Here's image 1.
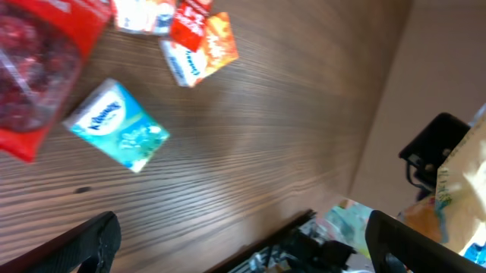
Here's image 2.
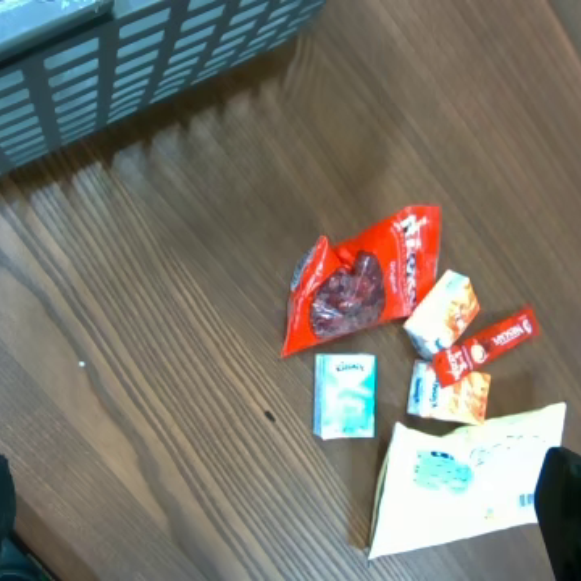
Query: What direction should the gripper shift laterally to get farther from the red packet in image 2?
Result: left
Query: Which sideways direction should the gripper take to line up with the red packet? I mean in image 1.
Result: left
